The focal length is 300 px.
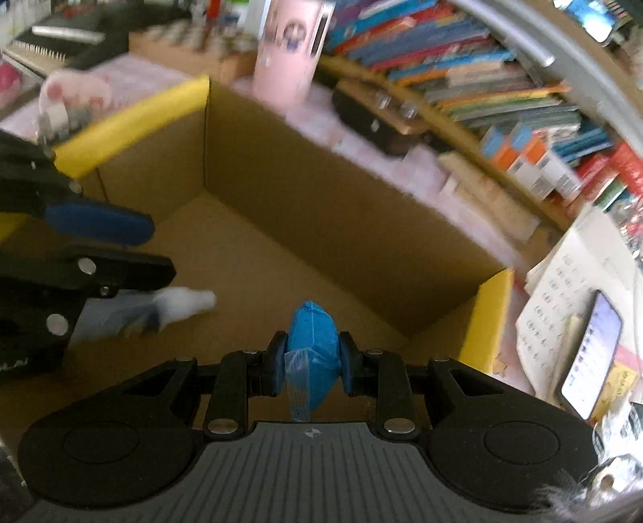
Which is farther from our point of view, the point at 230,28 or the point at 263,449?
the point at 230,28

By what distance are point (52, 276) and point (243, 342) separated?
0.507 ft

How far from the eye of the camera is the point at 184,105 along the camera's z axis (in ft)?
0.569

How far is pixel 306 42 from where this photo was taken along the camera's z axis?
0.979 feet

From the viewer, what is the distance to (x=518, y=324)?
0.264 meters

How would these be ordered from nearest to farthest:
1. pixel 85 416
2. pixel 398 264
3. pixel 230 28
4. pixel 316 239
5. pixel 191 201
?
pixel 85 416 → pixel 398 264 → pixel 316 239 → pixel 191 201 → pixel 230 28

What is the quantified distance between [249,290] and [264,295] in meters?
0.012

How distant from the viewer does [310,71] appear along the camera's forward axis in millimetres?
346

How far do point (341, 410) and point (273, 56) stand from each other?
398 mm

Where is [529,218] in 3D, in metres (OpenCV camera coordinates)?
(0.366, -0.082, 0.400)

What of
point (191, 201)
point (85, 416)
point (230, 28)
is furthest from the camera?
point (230, 28)

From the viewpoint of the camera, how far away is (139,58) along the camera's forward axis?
1.294 feet

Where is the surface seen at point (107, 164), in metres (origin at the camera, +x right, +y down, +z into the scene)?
(-0.126, -0.064, 0.147)

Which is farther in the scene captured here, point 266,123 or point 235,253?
point 235,253

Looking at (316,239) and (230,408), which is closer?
(230,408)

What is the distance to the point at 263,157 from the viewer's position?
19.4cm

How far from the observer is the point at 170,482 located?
0.037m

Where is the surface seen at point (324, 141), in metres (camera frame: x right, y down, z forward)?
(0.017, -0.159, 0.356)

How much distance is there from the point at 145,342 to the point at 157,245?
8.2cm

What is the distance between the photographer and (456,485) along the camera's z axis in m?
0.037

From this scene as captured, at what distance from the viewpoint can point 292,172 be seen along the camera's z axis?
19.0 centimetres

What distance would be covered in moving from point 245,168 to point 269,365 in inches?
6.31
